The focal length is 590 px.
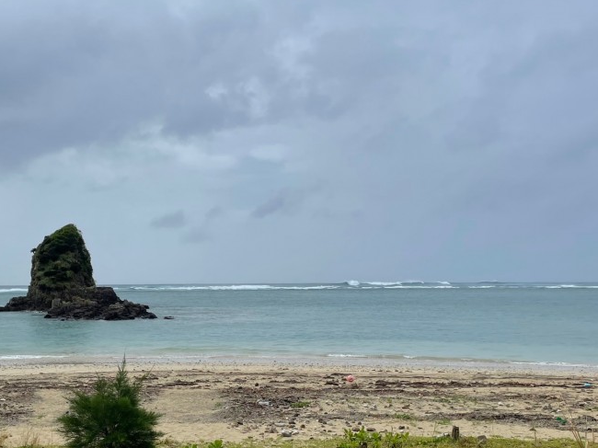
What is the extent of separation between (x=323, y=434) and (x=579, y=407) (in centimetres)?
786

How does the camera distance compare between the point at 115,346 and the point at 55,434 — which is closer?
the point at 55,434

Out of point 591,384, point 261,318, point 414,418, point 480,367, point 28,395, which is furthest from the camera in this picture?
point 261,318

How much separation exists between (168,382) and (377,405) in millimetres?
7682

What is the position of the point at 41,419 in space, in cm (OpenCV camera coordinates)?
(-585, 449, 1279)

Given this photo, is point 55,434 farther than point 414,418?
No

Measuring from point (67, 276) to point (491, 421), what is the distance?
237 ft

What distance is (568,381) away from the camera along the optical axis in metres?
22.0

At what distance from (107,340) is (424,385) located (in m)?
24.4

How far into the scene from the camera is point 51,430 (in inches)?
460

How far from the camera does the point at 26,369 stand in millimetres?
23804

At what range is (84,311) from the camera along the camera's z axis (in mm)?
61719

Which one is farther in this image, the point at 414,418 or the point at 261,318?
the point at 261,318

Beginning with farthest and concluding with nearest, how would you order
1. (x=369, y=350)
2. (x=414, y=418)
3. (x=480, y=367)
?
(x=369, y=350)
(x=480, y=367)
(x=414, y=418)

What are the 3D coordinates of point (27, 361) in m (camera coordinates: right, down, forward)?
(-12.95, 6.59, 26.80)

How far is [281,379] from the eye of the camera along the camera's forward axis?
69.1 feet

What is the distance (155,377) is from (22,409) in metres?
7.12

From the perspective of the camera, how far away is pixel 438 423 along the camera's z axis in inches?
518

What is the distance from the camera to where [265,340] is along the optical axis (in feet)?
122

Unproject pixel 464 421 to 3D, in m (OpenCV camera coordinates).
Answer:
(3.60, 4.41, 13.51)

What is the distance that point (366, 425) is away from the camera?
42.1 feet

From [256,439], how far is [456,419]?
16.7ft

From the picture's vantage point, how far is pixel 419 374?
23281mm
